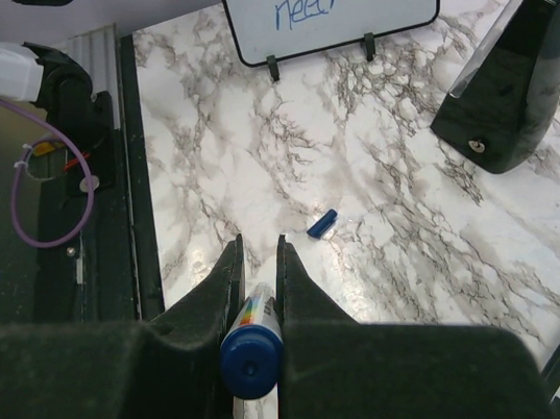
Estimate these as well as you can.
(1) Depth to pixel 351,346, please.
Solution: 3.3 centimeters.
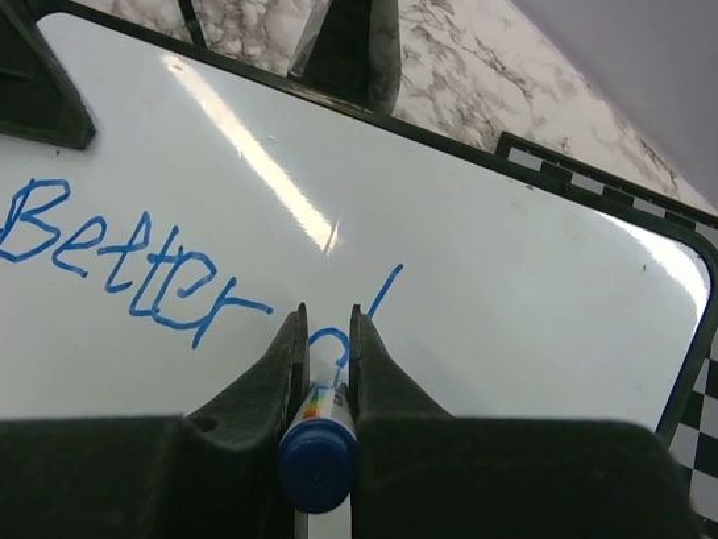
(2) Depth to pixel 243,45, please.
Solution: 58.2 centimeters.
